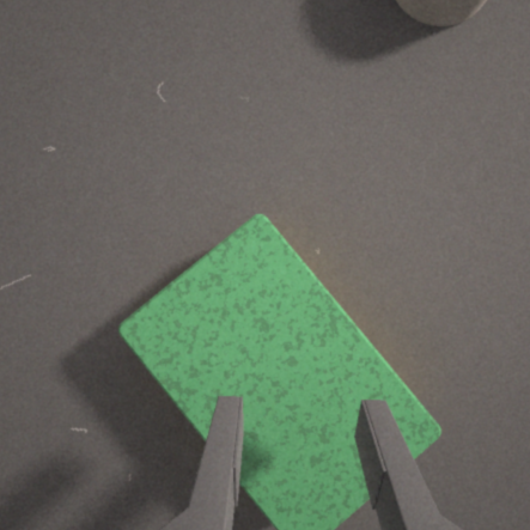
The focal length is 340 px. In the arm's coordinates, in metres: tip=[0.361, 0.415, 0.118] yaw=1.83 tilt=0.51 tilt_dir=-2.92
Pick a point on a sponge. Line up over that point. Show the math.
Sponge: pixel (280, 372)
Where the gripper would land: (292, 392)
Offset right in the image ≈ -0.004 m
Offset up in the image ≈ 0.006 m
Image right, in the arm's axes = (cos(yaw), sin(yaw)) = (cos(1.83), sin(1.83)) = (-0.256, 0.967)
Image up, in the arm's axes = (-sin(yaw), cos(yaw)) = (-0.967, -0.256)
Move = offset right · image right + offset up · image up = -0.004 · (-0.256, 0.967) + 0.006 · (-0.967, -0.256) = (-0.005, -0.005) m
Target = tip + move = (0.361, 0.415) + (-0.005, -0.005) = (0.356, 0.410) m
Length of the move = √((-0.005)² + (-0.005)²) = 0.007 m
Lined up to begin with (within 0.02 m)? 0.007 < 0.02, so yes
